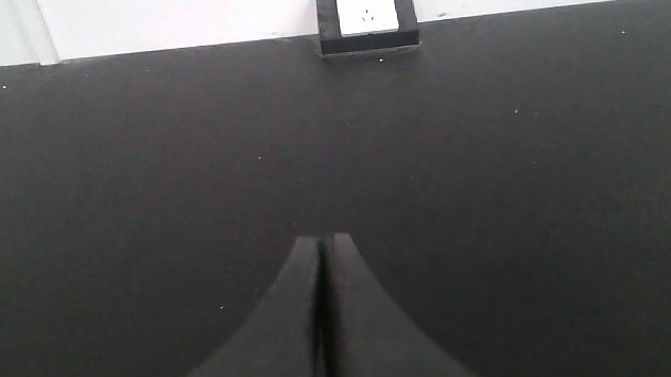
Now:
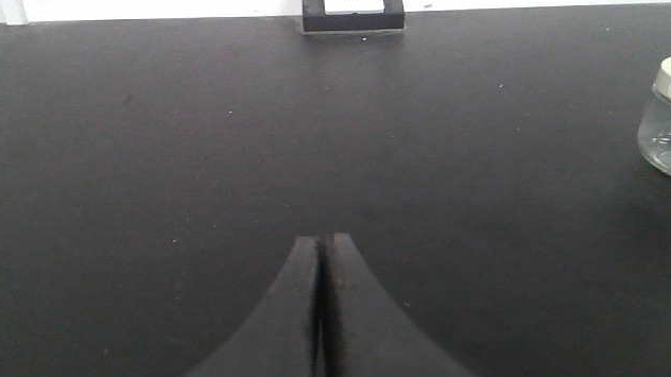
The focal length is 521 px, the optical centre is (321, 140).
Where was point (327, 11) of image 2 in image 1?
[343, 33]
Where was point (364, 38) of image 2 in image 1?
[381, 59]
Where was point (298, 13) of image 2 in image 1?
[315, 33]
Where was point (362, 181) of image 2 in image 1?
[385, 228]
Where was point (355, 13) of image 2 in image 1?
[370, 33]
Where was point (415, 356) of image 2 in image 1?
on the gripper
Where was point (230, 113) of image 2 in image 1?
[258, 155]
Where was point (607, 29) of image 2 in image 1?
[623, 31]
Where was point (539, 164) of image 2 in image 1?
[553, 200]
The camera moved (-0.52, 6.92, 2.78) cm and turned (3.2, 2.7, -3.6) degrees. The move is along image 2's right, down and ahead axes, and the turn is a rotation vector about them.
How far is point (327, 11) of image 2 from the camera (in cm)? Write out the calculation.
In image 1: (343, 33)
Lens distortion: small
With the camera's turn undone = (343, 33) rotated by (-3.2, -2.7, 3.6) degrees = (324, 64)
Shift in y = 64 - 11 = 53 px
Pixels from centre = 64 - 140 = -76 px
Depth = (focal length · move down - pixels from centre · move ahead) / shift = (521 · 6.92 - (-76) · 2.78) / 53 = (3605.32 - (-211.28)) / 53 = 3816.6 / 53 = 72.0 cm
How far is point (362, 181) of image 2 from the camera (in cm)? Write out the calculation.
In image 1: (385, 228)
Lens distortion: small
With the camera's turn undone = (385, 228) rotated by (-3.2, -2.7, 3.6) degrees = (354, 261)
Shift in y = 261 - 181 = 80 px
Pixels from centre = 261 - 140 = 121 px
Depth = (focal length · move down - pixels from centre · move ahead) / shift = (521 · 6.92 - 121 · 2.78) / 80 = (3605.32 - 336.38) / 80 = 3268.94 / 80 = 40.9 cm
